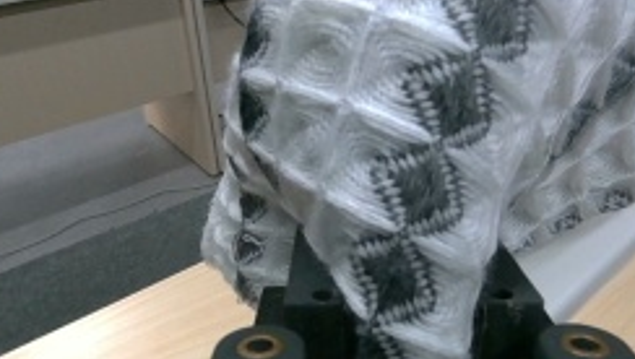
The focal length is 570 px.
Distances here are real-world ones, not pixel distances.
**How much is the distance from the spot at <350, 53> to the spot at <11, 277>? No need to be exact.**
Measured in 3D, the distance from the spot at <350, 53> to the spot at <11, 277> is 174cm.

**Quick one: depth of the spot at <92, 22>? No need to be exact.**
Seen from the camera, the spot at <92, 22> lies at a depth of 155cm.

**The spot at <11, 277> nearer to the lens than the spot at <287, 321>?**
no

**What's the range from the camera to the spot at <404, 310>? No need to be exact.**
The estimated depth of the spot at <404, 310> from the camera is 8cm.

**How much distance separates the camera from the spot at <534, 165>? No need to be exact.**
The distance from the camera to the spot at <534, 165> is 9cm.

